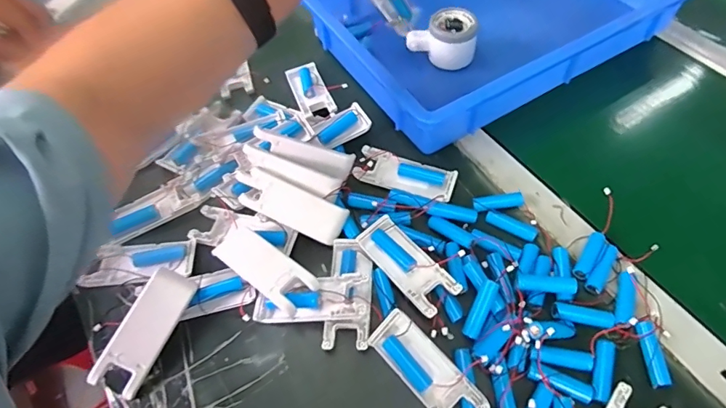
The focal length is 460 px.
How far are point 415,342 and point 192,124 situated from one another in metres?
0.356

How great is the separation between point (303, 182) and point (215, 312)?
0.144m

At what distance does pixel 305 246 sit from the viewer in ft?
1.491

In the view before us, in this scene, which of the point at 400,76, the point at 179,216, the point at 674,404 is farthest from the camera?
the point at 400,76

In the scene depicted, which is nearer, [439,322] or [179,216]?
[439,322]

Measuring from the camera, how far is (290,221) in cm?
45.7

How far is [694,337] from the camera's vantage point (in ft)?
1.242

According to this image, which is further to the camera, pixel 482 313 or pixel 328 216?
pixel 328 216

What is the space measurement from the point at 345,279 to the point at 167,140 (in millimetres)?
272

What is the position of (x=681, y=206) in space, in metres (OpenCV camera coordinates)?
(0.386, 0.003, 0.539)

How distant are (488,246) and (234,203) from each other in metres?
0.259

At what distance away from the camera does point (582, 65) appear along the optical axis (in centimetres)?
52.2

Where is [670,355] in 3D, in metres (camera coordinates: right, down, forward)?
(0.259, 0.127, 0.377)

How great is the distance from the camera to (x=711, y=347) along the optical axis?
1.231 feet

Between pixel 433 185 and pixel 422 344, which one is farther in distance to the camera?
pixel 433 185

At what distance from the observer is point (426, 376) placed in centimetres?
37.4

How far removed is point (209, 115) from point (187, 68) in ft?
0.775

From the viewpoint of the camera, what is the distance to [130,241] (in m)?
0.470

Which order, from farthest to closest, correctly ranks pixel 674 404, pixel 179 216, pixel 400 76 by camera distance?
pixel 400 76, pixel 179 216, pixel 674 404

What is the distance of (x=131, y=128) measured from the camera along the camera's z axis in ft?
1.039

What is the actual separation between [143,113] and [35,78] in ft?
0.199

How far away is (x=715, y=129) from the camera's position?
0.544 meters

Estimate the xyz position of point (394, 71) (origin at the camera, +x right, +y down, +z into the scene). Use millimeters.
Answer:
(40, -166, 573)
